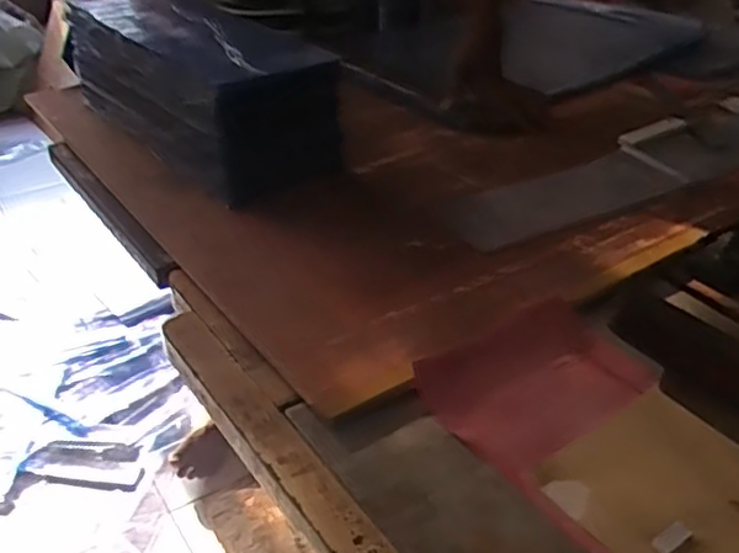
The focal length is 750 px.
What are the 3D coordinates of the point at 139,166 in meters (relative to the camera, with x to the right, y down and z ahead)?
(-0.280, -0.134, 0.911)

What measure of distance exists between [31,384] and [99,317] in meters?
0.28

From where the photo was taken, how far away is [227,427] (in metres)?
0.57

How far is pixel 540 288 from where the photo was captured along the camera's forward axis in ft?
2.27

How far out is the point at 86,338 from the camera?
1950 mm

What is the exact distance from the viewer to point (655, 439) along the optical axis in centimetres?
55.6

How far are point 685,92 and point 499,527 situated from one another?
891 millimetres

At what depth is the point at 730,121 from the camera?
1.03 metres

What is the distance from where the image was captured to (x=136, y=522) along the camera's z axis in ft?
5.03

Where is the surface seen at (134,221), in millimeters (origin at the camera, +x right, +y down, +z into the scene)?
(-256, -60, 814)

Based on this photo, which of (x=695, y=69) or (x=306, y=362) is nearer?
(x=306, y=362)

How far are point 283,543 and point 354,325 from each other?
101.3 centimetres

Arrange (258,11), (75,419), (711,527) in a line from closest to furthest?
(711,527), (258,11), (75,419)

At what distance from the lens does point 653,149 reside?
0.95 meters

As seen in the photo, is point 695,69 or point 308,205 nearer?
point 308,205

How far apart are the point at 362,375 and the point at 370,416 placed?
0.04 meters

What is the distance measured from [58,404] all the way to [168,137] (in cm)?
114.9

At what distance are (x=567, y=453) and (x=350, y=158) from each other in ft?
1.46

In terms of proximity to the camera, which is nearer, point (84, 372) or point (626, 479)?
point (626, 479)

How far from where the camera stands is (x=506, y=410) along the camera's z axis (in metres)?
0.58

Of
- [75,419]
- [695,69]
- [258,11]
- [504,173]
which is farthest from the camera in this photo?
[75,419]

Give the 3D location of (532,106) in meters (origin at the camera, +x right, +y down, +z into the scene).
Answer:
(0.225, -0.234, 1.035)

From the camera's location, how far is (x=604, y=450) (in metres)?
0.54
